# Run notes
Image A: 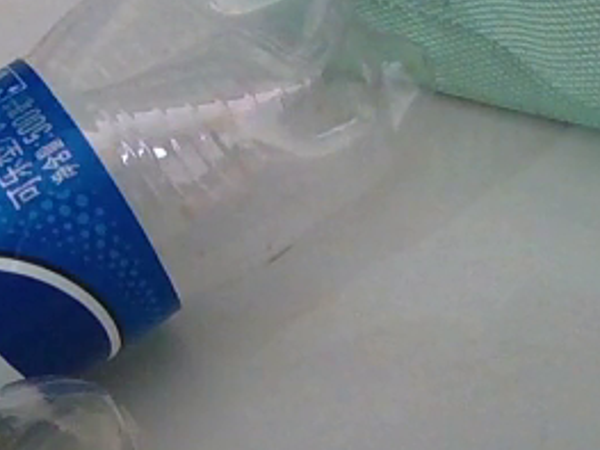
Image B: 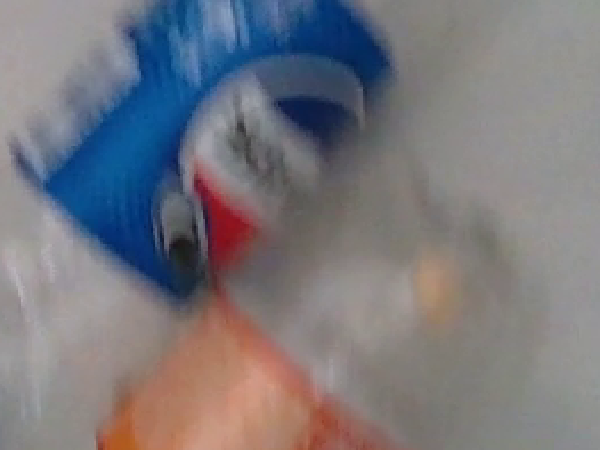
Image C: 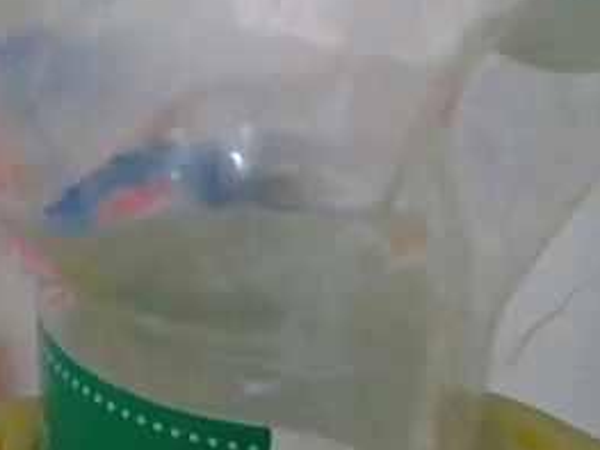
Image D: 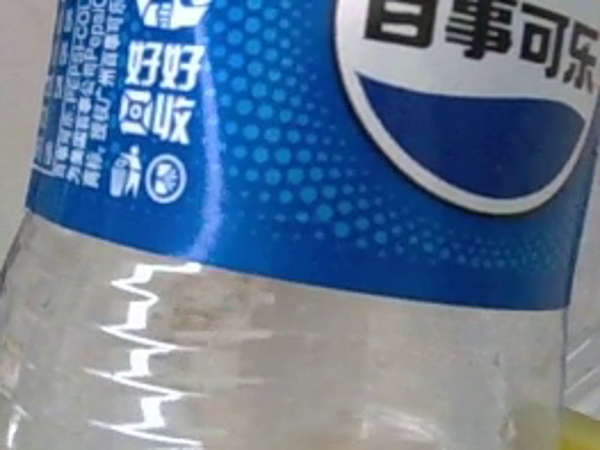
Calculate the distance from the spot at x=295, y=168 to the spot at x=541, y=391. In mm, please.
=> about 27 mm
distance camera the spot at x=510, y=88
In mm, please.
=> about 68 mm
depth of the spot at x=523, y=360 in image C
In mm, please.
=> about 217 mm
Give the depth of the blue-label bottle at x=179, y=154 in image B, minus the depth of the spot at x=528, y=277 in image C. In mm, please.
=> -29 mm
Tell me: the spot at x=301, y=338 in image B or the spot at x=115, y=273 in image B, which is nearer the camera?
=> the spot at x=115, y=273 in image B
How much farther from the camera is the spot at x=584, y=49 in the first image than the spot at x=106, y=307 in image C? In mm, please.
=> 103 mm
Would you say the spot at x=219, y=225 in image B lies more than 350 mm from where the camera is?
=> no
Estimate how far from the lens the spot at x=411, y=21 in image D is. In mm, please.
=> about 64 mm
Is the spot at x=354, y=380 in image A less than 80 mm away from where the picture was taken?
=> no
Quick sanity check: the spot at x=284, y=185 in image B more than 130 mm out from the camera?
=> yes
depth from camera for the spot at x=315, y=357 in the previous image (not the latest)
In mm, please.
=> about 67 mm
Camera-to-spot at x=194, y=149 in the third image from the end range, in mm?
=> about 190 mm
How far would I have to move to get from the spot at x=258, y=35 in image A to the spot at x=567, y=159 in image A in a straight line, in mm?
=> about 78 mm
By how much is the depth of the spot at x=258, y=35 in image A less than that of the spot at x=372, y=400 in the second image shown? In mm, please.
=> 58 mm
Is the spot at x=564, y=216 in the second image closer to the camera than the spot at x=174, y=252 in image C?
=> no
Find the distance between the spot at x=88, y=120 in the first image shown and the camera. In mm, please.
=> about 150 mm
